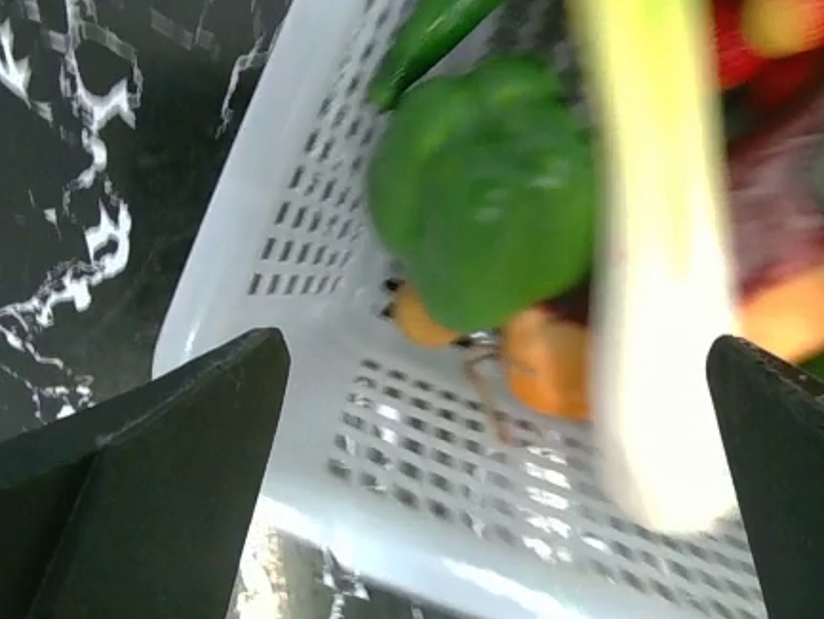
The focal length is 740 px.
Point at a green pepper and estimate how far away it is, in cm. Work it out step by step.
Position in the image: (480, 168)
Opposite edges: (429, 81), (545, 300)
Span in the image = √((545 - 429)² + (300 - 81)²) = 248 px
True span ≈ 7.7 cm
Distance from the camera = focal length · true span / span in the image = 740 · 7.7 / 248 = 23.0 cm
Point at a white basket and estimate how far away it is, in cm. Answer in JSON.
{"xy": [392, 477], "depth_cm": 20.5}
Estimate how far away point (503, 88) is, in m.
0.218
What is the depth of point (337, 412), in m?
0.219
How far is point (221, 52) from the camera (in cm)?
27.9
